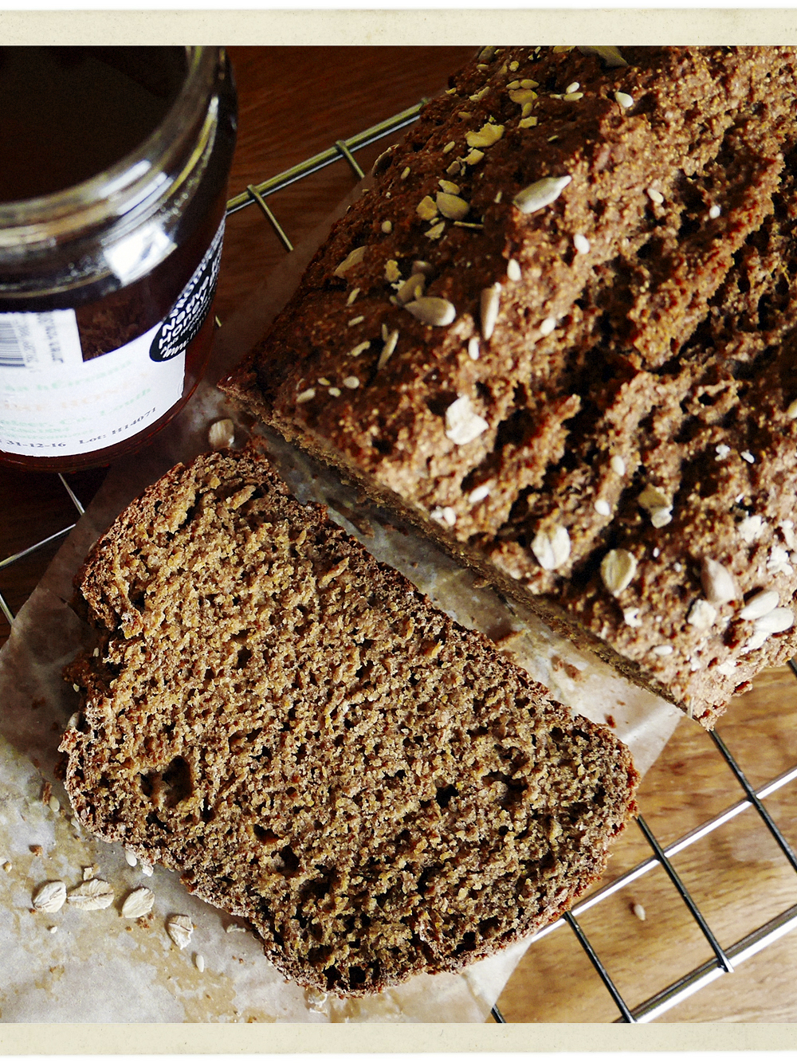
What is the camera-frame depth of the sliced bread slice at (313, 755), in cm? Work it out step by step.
Edge pixels: (85, 556), (548, 922)
Actual span across the view: about 12.4 cm
Span in the image = sqrt((548 - 85)^2 + (922 - 556)^2) = 590 px
Focal length: about 1780 px
Distance = focal length * actual span / span in the image = 1780 * 12.4 / 590 = 37.4 cm
